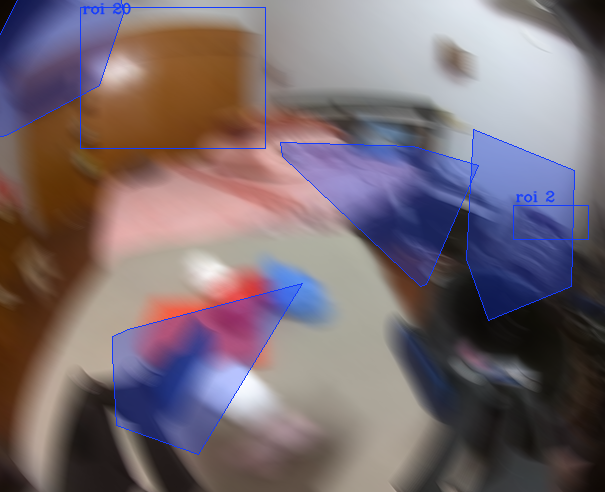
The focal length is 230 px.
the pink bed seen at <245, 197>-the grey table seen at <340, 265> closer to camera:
the grey table
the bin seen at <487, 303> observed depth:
34.5 cm
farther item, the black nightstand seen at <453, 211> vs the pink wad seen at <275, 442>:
the black nightstand
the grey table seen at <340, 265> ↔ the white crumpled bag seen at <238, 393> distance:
27.1 cm
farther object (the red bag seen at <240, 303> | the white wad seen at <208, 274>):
the white wad
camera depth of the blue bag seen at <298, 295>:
27.6 cm
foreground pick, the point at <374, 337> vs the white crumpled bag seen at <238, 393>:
the white crumpled bag seen at <238, 393>
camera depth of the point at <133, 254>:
39.9 cm
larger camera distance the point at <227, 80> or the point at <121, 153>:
the point at <227, 80>
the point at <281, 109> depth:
237.6 cm
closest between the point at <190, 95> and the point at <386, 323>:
the point at <386, 323>
